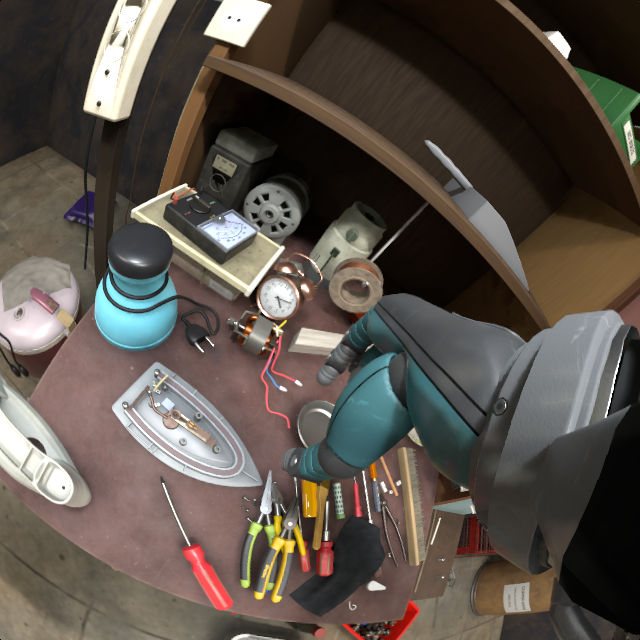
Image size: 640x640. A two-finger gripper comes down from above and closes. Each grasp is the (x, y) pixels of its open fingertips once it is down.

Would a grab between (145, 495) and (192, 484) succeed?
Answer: No

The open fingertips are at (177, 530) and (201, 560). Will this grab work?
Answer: No

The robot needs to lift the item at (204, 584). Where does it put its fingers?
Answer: [[171, 551], [206, 539]]

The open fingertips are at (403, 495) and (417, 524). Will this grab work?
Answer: No

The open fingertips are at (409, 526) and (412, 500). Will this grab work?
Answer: No

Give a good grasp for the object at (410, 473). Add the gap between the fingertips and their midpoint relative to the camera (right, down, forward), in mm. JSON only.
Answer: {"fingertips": [[394, 501], [422, 499]], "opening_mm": 77, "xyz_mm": [158, 318, 389]}

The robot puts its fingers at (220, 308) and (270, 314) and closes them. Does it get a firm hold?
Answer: No

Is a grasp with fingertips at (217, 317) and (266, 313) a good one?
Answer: No

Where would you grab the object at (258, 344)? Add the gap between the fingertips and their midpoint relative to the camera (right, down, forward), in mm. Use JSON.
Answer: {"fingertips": [[227, 344], [274, 331]], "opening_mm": 87, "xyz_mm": [-103, 27, 405]}

